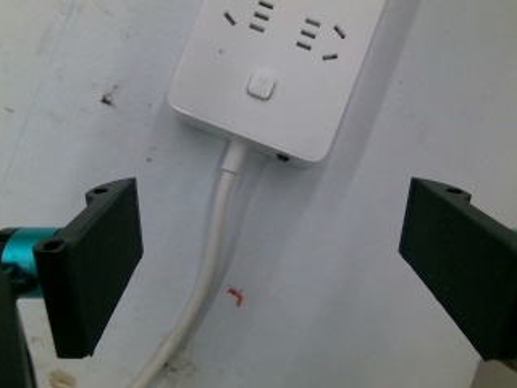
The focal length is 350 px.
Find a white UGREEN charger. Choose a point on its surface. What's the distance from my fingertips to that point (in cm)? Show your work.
Where the fingertips would meet: at (270, 217), depth ≈ 11.4 cm
White UGREEN charger: at (272, 57), depth ≈ 17.4 cm
Ahead = object depth − fingertip depth = 17.4 − 11.4 = 6.0 cm
Right of the fingertips ≈ 0.6 cm
Down from the fingertips ≈ -7.5 cm
Total distance = √(ahead² + right² + down²) = √(6.0² + 0.6² + (-7.5)²) = 9.6 cm
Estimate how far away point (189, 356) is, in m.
0.20
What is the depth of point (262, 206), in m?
0.20
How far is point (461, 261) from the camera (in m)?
0.08
